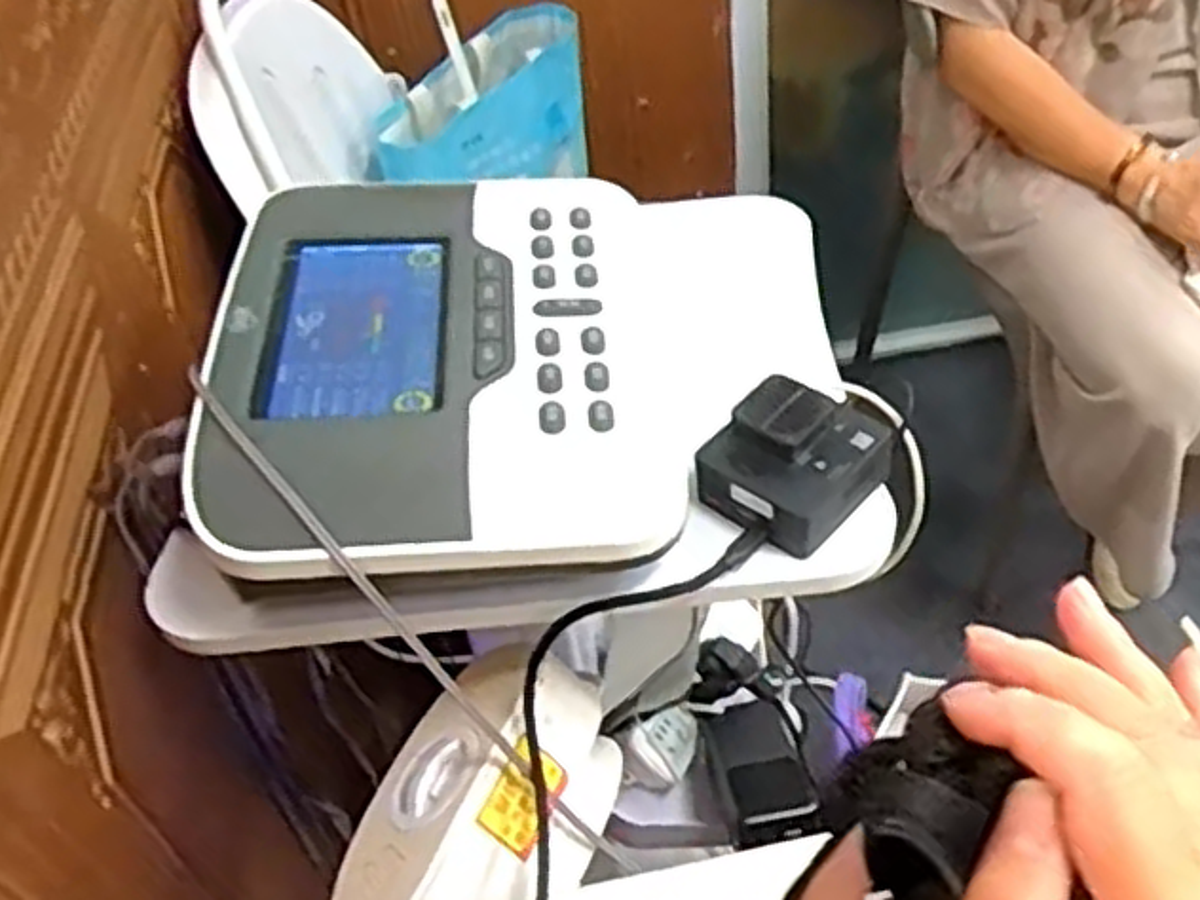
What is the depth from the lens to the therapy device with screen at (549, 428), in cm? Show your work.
Edge pixels: (192, 404), (842, 400)
True size across the view: about 35.8 cm
Size in pixels = sqrt((842 - 192)^2 + (404 - 400)^2) = 650 px
Focal length: about 1140 px
Depth = focal length * true size / size in pixels = 1140 * 35.8 / 650 = 62.8 cm
